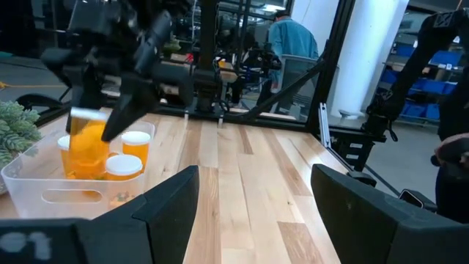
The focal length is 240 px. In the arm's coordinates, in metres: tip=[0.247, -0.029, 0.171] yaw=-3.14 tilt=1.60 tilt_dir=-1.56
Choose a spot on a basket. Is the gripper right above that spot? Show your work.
Basket: pixel (44, 197)
Where the gripper would land: below the picture
Offset right in the picture ≈ -0.198 m
Offset up in the picture ≈ 0.119 m
Picture right, in the arm's axes = (cos(yaw), sin(yaw)) = (cos(-3.14), sin(-3.14)) = (-1.000, -0.002)
Picture up, in the arm's axes = (-sin(yaw), cos(yaw)) = (0.002, -1.000)
Move = offset right * picture right + offset up * picture up = -0.198 * (-1.000, -0.002) + 0.119 * (0.002, -1.000) = (0.198, -0.119) m
New position = tip + move = (0.247, -0.029) + (0.198, -0.119) = (0.445, -0.148) m
Length of the move = sqrt(0.198^2 + (-0.119)^2) = 0.231 m
Lined up (within 0.02 m)? 0.231 >= 0.02, so no
